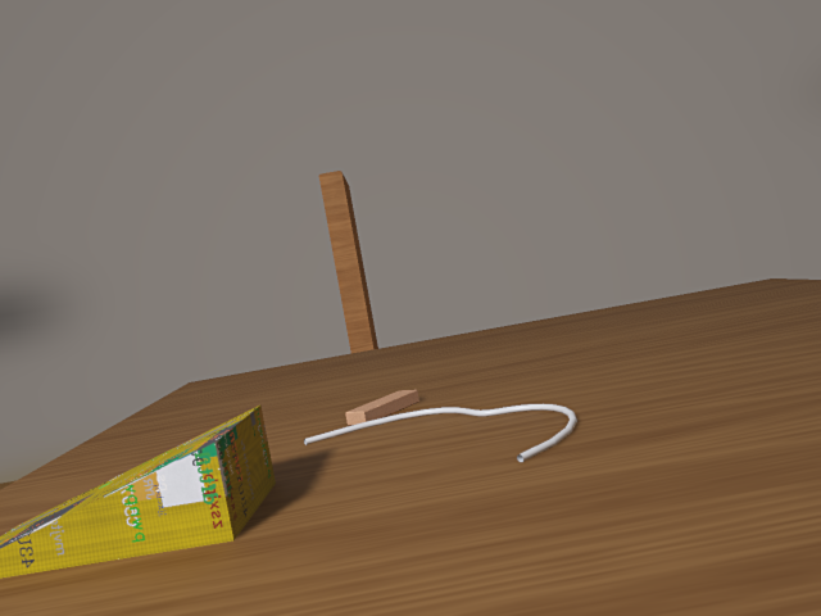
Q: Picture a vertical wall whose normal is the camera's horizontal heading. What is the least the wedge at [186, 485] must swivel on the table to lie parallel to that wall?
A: 2 degrees
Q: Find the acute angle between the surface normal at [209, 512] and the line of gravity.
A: 90 degrees
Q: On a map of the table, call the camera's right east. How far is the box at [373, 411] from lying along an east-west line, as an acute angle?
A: 54 degrees
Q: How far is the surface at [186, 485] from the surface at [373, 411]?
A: 260 millimeters
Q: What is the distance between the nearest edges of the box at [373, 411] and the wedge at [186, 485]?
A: 145 millimeters
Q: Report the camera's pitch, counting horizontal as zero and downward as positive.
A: 3 degrees
